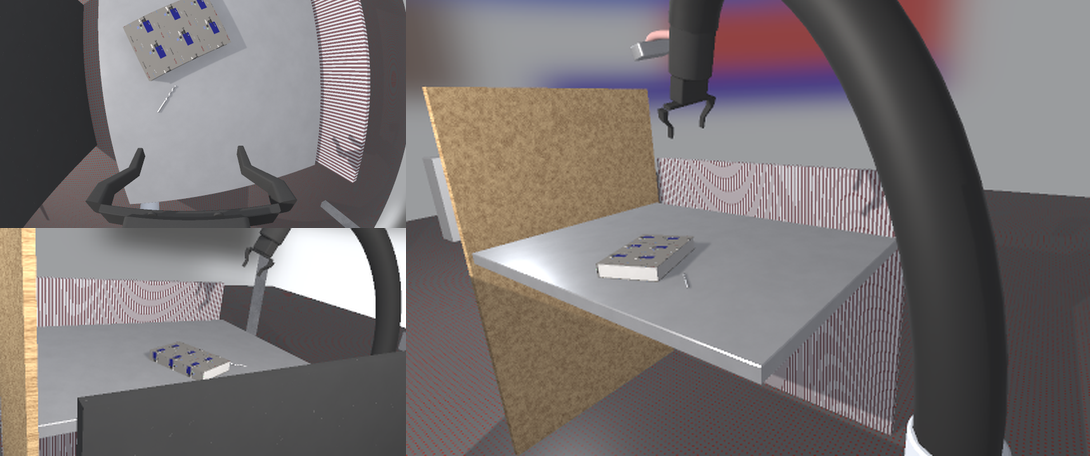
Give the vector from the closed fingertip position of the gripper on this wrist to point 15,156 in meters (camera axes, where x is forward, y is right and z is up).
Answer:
(0.186, -0.560, -0.098)

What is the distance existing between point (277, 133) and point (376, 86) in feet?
6.903

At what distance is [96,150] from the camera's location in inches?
39.76

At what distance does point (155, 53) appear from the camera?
1.179ft

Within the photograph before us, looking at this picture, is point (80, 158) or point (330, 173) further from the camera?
point (330, 173)

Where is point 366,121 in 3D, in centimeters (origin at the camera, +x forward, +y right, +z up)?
(36.1, 46.0, -2.1)

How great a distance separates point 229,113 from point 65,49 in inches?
33.44

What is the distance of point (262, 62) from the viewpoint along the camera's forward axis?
0.439 meters

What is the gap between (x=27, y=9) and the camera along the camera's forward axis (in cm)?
35.0

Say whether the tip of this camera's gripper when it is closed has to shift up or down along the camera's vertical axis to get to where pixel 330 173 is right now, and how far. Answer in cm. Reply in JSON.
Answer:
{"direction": "down", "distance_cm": 57.3}

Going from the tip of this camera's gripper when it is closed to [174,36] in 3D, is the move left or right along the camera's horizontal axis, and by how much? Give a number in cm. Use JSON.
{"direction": "left", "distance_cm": 5.2}

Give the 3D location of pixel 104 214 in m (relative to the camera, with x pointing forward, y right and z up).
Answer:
(0.083, -0.058, -0.059)

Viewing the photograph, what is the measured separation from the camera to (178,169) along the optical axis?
45.1 centimetres

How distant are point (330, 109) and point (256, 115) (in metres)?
0.286

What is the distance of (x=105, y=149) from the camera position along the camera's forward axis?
101.9 centimetres

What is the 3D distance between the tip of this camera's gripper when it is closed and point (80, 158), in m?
0.904

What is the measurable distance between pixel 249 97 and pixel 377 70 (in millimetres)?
2236

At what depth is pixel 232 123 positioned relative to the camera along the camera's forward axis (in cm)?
45.3

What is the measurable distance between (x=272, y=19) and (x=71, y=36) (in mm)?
961

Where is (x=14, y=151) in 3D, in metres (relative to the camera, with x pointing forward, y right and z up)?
(0.325, -0.572, -0.115)

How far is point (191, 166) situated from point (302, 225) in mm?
1934

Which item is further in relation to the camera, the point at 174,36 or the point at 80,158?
the point at 80,158

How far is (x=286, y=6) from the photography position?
42.2 centimetres

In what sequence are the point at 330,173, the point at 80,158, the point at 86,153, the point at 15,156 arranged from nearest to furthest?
the point at 15,156, the point at 80,158, the point at 86,153, the point at 330,173

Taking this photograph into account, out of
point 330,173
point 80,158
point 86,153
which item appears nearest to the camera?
point 80,158

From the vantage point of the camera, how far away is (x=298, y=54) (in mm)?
455
